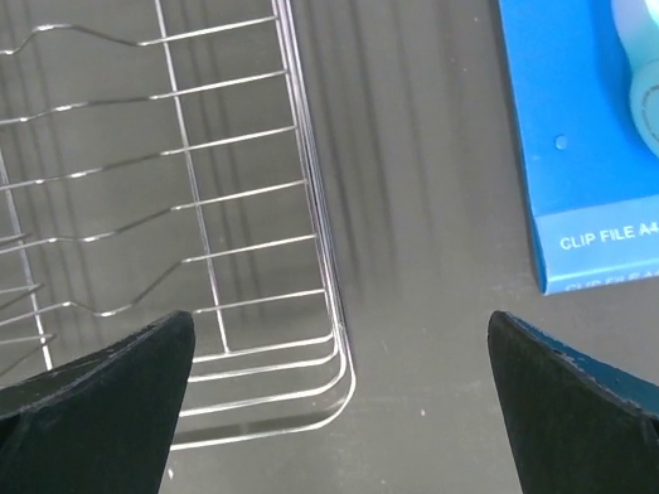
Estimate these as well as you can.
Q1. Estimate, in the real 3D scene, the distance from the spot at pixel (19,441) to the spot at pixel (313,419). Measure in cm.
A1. approx. 25.2 centimeters

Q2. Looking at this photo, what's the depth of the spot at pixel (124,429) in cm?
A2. approx. 10.3 centimeters

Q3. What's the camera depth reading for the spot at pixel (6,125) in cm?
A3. approx. 31.3 centimeters

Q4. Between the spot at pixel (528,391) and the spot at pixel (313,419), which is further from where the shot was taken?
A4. the spot at pixel (313,419)

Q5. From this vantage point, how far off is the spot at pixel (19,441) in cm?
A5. approx. 7.1 centimeters

